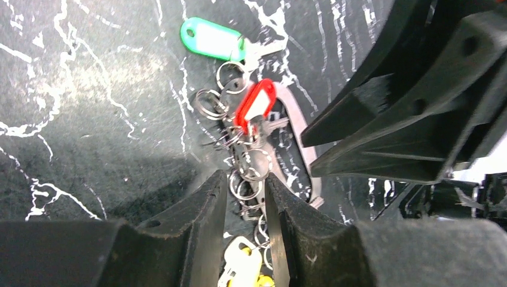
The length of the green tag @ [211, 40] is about 0.048 m.
